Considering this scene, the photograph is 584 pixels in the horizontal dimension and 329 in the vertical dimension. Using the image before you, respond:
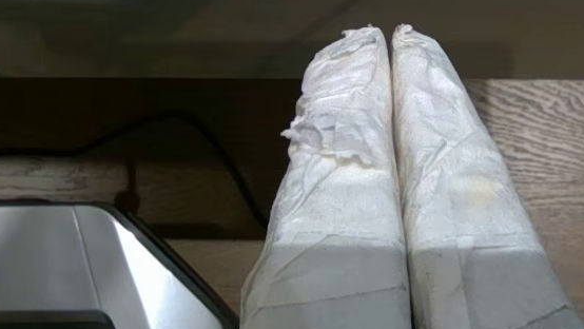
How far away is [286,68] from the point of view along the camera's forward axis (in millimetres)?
439

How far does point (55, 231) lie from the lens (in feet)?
1.989

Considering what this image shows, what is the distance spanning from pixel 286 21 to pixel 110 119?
56.6cm

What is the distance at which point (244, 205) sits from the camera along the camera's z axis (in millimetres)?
846

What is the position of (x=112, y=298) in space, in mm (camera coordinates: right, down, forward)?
(-151, 113, 598)

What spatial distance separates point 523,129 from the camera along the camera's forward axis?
0.815 m

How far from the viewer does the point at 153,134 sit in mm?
866

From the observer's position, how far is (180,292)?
610 mm

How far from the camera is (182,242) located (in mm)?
848

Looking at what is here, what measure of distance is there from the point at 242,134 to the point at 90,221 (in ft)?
0.950

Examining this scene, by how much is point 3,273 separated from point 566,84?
653mm

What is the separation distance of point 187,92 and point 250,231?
0.196 meters

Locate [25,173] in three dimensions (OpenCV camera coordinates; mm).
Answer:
(-331, 10, 875)

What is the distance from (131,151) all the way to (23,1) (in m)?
0.533

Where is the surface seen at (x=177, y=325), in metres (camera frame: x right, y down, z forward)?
(-0.096, 0.136, 0.604)

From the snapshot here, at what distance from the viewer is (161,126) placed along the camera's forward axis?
34.09 inches

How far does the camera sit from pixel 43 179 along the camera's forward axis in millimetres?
872
